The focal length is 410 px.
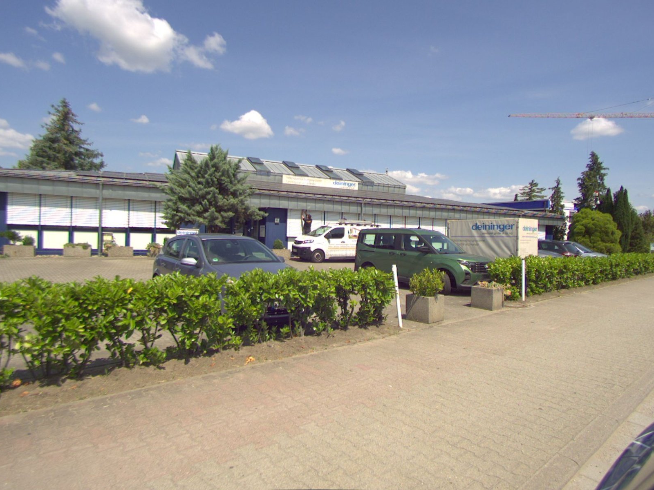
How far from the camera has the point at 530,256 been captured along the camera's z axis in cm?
1124

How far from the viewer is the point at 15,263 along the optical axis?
46.4ft

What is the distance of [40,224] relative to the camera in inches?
673

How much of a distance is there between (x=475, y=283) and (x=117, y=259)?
14.1 metres

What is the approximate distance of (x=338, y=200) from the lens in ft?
75.3

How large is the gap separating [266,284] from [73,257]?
51.0ft

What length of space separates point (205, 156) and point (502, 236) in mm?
10735

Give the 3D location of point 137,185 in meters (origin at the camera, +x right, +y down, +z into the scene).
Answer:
(-8.63, -2.63, 18.25)

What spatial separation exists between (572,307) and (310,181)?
23864 millimetres

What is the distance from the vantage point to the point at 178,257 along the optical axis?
7405mm

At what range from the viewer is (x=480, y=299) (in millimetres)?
8826

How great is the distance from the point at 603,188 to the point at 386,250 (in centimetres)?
2830

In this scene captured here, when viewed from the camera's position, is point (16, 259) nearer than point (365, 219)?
Yes

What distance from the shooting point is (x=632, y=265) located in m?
17.2

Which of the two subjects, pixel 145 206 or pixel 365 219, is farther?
pixel 365 219

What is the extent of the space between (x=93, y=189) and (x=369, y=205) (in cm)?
1420

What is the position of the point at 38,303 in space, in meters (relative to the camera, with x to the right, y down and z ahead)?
(-2.44, 0.48, 3.39)

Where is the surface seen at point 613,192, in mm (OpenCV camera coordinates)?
(21681, -3843, 31091)

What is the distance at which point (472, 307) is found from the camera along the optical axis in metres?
8.72

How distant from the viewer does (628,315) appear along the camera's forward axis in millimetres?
7882

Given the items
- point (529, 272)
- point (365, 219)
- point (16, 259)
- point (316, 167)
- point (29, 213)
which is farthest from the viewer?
point (316, 167)

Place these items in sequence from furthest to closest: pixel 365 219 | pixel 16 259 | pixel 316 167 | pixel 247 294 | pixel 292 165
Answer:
pixel 316 167 → pixel 292 165 → pixel 365 219 → pixel 16 259 → pixel 247 294

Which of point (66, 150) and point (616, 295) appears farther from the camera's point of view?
point (66, 150)
